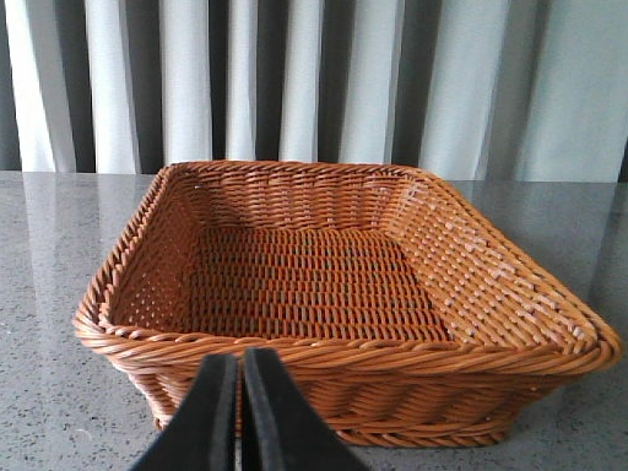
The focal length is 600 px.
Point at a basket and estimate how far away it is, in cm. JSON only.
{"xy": [411, 321], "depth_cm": 39.3}
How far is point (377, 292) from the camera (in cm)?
43.2
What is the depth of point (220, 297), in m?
0.423
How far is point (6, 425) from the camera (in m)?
0.304
